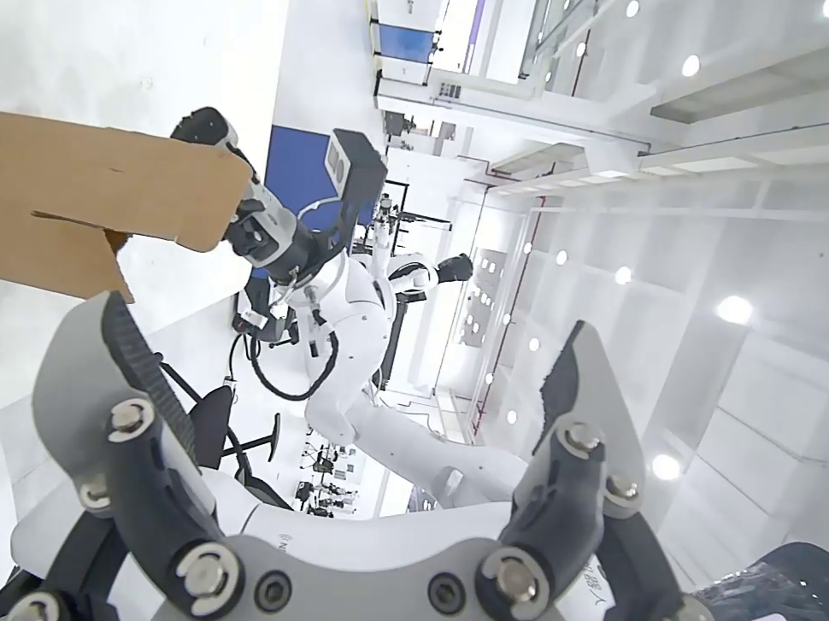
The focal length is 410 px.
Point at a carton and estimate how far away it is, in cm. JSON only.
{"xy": [82, 204], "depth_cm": 22.0}
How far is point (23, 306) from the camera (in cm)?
30.9
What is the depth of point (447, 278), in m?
2.787
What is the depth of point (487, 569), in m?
0.059
